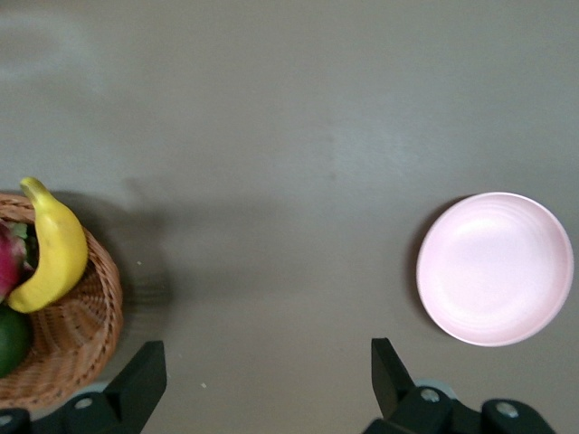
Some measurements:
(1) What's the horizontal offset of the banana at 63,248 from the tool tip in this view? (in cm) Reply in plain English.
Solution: From here, 20.9 centimeters to the left.
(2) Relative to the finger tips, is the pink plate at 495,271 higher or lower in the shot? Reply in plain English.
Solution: In the shot, the pink plate at 495,271 appears higher than the finger tips.
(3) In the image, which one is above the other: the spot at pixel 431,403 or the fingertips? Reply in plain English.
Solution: The fingertips appear above the spot at pixel 431,403 in the image.
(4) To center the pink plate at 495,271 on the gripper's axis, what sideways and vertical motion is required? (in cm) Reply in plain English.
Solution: You'd move 27.8 centimeters to the right and 4.2 centimeters down.
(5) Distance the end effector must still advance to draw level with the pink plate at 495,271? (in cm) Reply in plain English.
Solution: 28.1 centimeters forward.
